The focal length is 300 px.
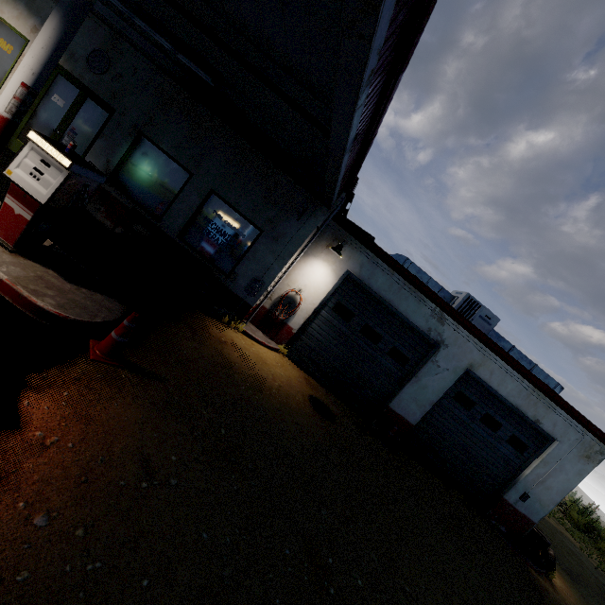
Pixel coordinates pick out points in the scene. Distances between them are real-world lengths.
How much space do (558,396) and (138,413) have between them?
10894 millimetres

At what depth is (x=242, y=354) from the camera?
7.17 metres

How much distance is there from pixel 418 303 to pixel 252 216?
5.28 metres

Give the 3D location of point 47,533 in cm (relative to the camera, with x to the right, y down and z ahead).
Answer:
(-178, 162, 212)

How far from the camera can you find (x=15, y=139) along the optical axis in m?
7.95

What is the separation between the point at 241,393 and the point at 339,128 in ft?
14.7

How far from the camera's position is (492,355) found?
29.1ft

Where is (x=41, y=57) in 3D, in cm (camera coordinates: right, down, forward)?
(-341, -320, 395)

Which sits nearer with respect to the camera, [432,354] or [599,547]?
[432,354]

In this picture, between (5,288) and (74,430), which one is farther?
(5,288)

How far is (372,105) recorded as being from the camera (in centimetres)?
352

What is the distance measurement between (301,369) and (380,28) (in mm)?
8327

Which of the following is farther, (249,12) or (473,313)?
(473,313)

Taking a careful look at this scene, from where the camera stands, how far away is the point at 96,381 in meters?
3.60

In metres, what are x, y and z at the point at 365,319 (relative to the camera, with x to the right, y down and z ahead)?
(1.89, 0.53, 9.09)

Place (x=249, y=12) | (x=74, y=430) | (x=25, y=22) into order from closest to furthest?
(x=74, y=430), (x=249, y=12), (x=25, y=22)

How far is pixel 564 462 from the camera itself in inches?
360

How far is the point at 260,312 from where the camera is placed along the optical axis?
356 inches

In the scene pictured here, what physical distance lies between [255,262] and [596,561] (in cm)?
3200

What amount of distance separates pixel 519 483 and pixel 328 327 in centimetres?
759

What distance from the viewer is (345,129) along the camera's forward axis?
333 cm

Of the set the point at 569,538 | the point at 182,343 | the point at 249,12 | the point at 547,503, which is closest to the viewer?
the point at 249,12

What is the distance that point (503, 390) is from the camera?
899 cm
